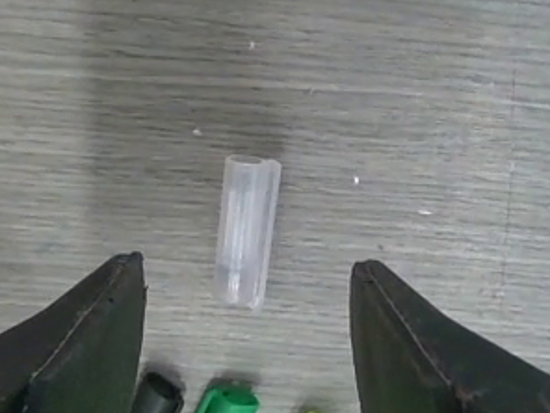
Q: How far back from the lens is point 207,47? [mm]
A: 189 millimeters.
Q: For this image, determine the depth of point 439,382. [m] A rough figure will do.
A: 0.08 meters.
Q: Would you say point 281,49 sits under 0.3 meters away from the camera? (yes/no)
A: Yes.
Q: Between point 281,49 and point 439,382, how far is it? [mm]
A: 124 millimeters.
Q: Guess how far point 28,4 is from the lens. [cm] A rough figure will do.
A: 18 centimeters.
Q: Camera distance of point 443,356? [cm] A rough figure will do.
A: 9 centimeters.
